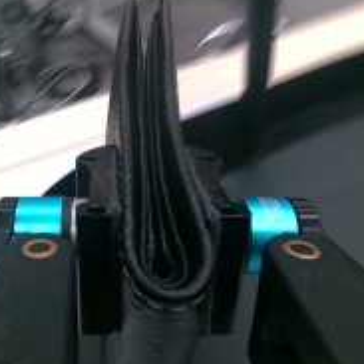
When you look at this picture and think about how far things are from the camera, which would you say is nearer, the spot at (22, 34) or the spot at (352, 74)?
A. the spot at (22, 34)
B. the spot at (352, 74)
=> B
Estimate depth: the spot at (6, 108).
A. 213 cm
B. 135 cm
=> B
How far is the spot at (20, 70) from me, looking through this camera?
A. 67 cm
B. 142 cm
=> B
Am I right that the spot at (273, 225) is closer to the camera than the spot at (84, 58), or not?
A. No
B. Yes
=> B
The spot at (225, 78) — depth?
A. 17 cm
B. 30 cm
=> B
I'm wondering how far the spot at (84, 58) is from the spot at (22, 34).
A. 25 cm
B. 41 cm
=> A
